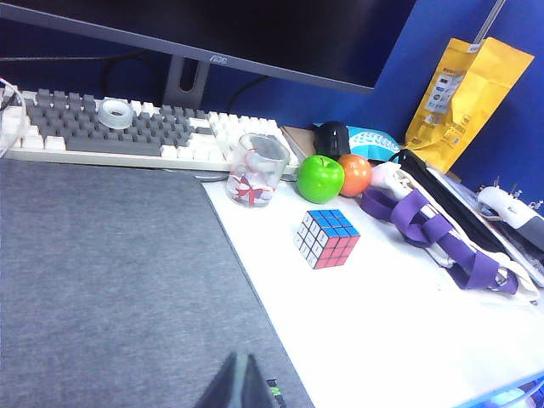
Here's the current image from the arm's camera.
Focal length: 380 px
Less than 10 inches from the camera: is that where the surface at (427, 18) is?
=> no
I want to know how far the surface at (444, 60) is from the camera. Use inches.
=> 34 inches
What is the distance between the camera and the surface at (170, 290) in inches?
=> 15 inches
